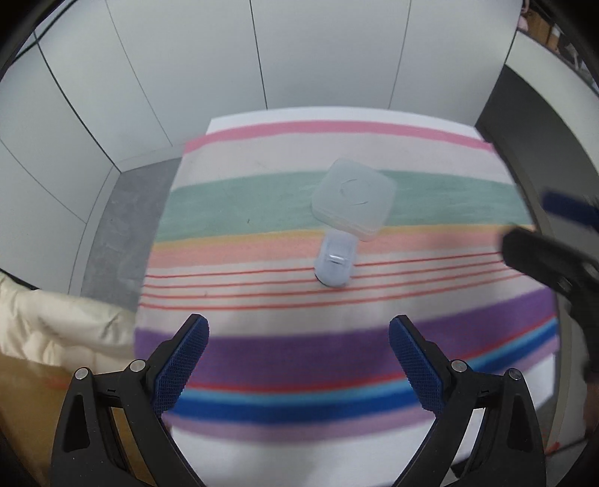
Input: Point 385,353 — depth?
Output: 19.4 centimetres.
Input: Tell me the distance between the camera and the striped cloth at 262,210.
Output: 25.8 centimetres.
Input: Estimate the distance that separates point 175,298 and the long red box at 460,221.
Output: Not in frame.
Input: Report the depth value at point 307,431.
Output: 16.8 centimetres.
